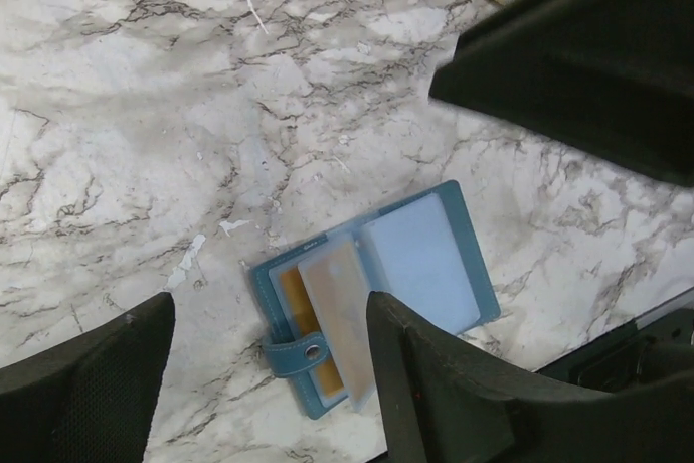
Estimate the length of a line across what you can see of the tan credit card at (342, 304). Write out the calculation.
Physical span ≈ 10.1 cm
Endpoints: (323, 246), (372, 391)
Apparent span = √((372 − 323)² + (391 − 246)²) = 153 px
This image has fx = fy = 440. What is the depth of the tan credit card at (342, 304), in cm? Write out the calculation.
Distance = focal length × physical span / apparent span = 440 × 10.1 / 153 = 29.0 cm
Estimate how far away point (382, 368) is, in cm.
12.6
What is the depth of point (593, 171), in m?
0.402
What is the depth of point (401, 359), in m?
0.106
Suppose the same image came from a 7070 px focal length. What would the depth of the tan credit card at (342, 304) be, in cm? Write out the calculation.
Distance = focal length × physical span / apparent span = 7070 × 10.1 / 153 = 466.7 cm
